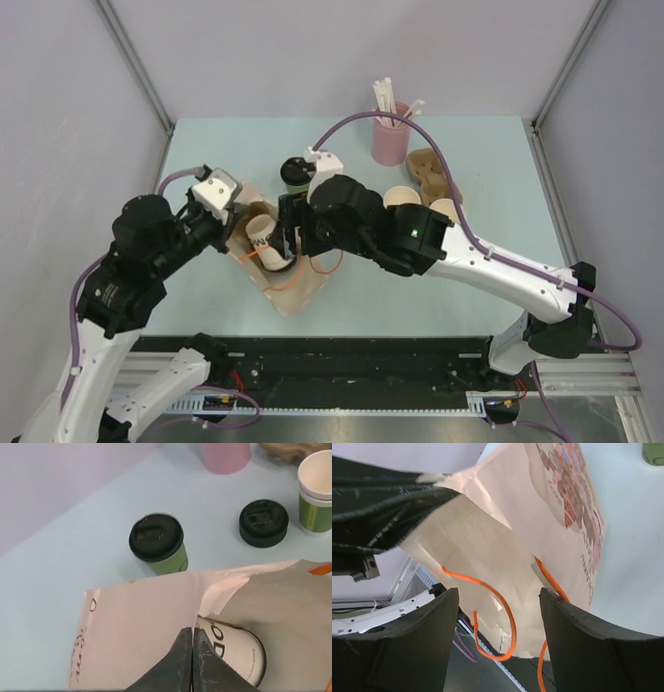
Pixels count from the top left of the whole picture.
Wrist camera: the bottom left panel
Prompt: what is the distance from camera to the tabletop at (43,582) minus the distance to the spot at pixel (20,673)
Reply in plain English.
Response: Measured from the camera, the tabletop at (43,582) sits behind the spot at pixel (20,673) by 3.8 inches.

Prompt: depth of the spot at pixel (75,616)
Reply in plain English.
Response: The distance from the camera to the spot at pixel (75,616) comes out to 23.3 inches.

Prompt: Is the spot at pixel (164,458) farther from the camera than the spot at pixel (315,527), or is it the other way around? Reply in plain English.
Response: Out of the spot at pixel (164,458) and the spot at pixel (315,527), the one further from the camera is the spot at pixel (164,458).

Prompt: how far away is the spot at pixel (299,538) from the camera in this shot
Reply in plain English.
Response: The spot at pixel (299,538) is at a depth of 21.0 inches.

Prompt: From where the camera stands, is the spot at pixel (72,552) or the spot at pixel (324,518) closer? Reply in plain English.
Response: In the depth comparison of the spot at pixel (72,552) and the spot at pixel (324,518), the closer one is the spot at pixel (324,518).

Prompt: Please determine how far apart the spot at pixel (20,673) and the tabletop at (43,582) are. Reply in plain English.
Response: Measured point to point, the spot at pixel (20,673) and the tabletop at (43,582) are 7.5 inches apart.

